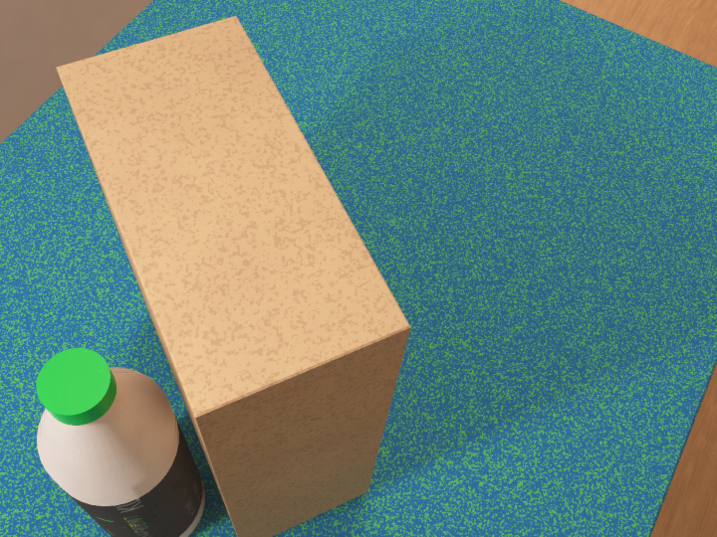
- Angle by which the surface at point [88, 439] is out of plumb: 25°
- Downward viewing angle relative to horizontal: 60°
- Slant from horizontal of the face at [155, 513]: 90°
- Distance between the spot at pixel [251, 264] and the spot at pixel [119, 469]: 12.6 cm
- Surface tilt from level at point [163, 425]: 65°
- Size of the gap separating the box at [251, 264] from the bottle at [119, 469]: 0.7 cm
